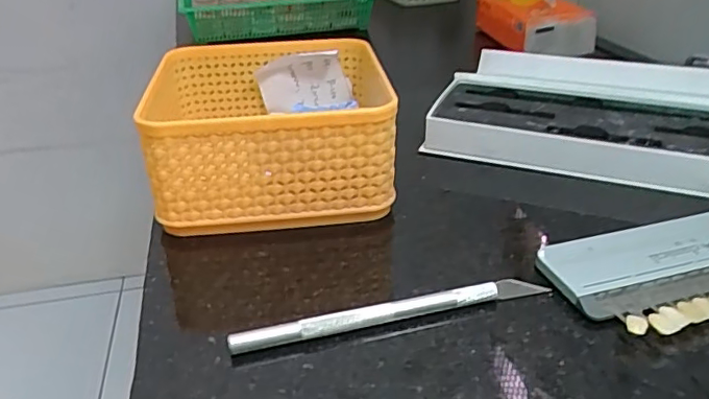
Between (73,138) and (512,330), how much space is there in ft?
4.468

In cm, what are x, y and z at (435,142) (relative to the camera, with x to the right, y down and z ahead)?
(5.2, -3.7, 38.4)

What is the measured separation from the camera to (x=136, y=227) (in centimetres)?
152.6

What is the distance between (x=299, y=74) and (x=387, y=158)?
0.121 meters

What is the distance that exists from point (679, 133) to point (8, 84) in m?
1.304

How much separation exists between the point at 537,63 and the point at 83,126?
1186 millimetres

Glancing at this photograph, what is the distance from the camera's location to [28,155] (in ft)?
4.532

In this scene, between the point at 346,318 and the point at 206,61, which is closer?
the point at 346,318

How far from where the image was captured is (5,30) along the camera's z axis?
1.154 meters

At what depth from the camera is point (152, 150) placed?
0.937 ft

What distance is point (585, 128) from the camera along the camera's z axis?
0.364 metres

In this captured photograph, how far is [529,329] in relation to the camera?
0.246m

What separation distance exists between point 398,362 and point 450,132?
18.4cm

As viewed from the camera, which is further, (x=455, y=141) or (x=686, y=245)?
(x=455, y=141)

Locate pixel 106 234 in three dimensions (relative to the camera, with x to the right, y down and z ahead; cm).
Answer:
(-63.6, 9.0, 153.4)

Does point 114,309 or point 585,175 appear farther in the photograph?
point 114,309

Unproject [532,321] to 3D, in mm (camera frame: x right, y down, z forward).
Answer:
(75, 51, 251)

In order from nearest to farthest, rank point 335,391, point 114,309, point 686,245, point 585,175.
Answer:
1. point 335,391
2. point 686,245
3. point 585,175
4. point 114,309

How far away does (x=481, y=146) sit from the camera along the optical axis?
0.372 m

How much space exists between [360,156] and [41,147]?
1312 millimetres

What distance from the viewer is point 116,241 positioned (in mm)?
1542

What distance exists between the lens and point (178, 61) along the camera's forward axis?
1.264ft

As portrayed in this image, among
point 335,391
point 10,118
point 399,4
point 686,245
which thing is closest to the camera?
point 335,391
